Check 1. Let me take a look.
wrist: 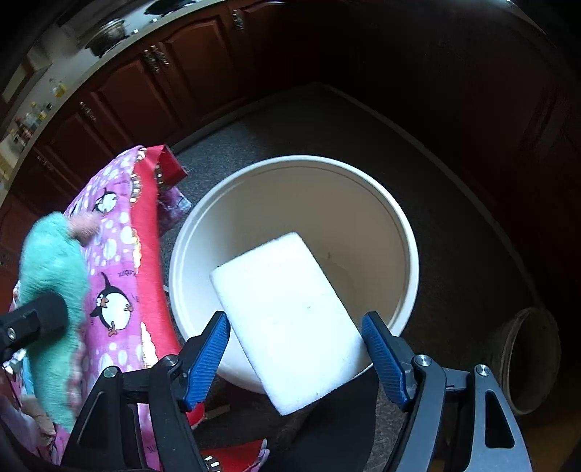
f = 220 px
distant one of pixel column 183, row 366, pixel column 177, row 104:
Pixel column 177, row 104.
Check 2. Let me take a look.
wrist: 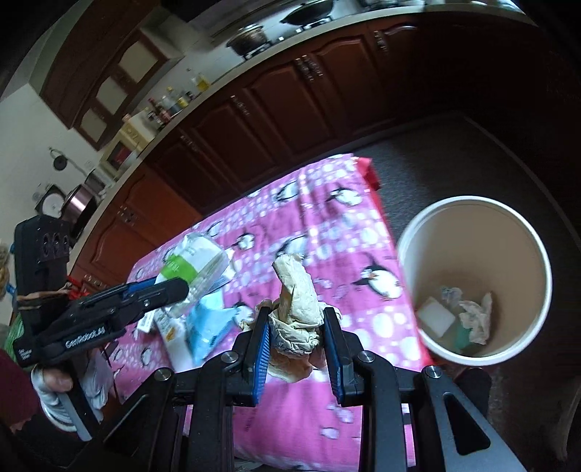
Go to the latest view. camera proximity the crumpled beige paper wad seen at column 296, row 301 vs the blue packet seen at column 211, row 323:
The crumpled beige paper wad.
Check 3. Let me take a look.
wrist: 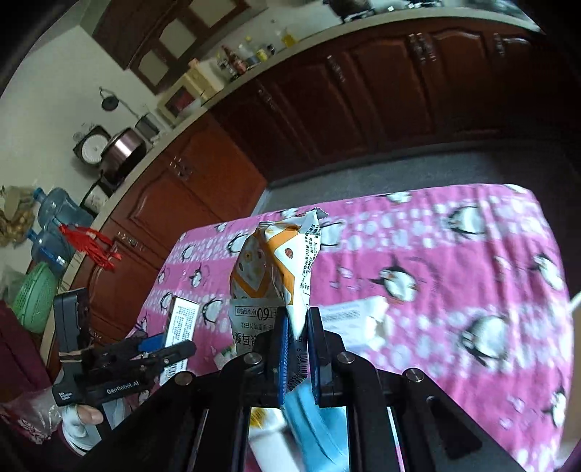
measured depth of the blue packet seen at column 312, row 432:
139 mm.
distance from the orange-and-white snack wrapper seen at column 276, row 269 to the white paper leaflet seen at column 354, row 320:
122 mm.
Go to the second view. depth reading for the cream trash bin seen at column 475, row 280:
372 mm.
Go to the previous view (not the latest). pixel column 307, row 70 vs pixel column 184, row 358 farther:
Pixel column 307, row 70.
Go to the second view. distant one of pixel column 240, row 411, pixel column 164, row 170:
Pixel column 164, row 170.
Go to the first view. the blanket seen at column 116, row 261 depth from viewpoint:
157 mm.
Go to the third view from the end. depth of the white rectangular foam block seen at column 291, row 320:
107 mm.
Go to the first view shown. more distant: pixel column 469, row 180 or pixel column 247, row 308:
Pixel column 469, row 180.
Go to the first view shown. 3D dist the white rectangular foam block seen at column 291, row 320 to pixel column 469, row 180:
873 mm.
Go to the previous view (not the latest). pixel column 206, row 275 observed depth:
179 mm.
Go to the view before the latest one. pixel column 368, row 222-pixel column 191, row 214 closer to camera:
Pixel column 368, row 222.
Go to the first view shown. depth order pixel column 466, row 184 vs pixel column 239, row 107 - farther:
Pixel column 239, row 107.
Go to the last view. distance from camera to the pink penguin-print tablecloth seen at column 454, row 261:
191 mm.
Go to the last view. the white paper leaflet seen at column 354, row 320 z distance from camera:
203 mm.
